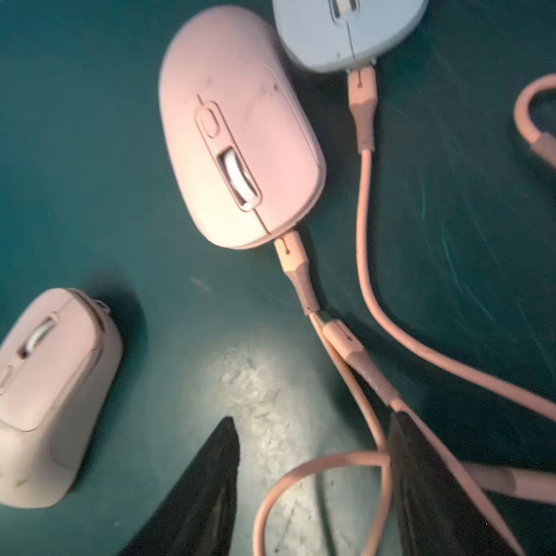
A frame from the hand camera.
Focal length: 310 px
[request] Where do I need to move, side to side and up and down, to be pointing at the pink plug? Report lengths in meters. Answer in JSON. Use signs: + is right and up.
[reply] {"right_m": 0.021, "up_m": 0.085}
[request] How far are the tips of the gripper jaws from the pink mouse? Report lengths in meters. Answer in JSON.
[reply] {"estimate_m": 0.099}
[request] Moving forward 0.095 m along where it's aimed, does the hand stay short of the pink plug? Answer in JSON.
[reply] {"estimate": false}
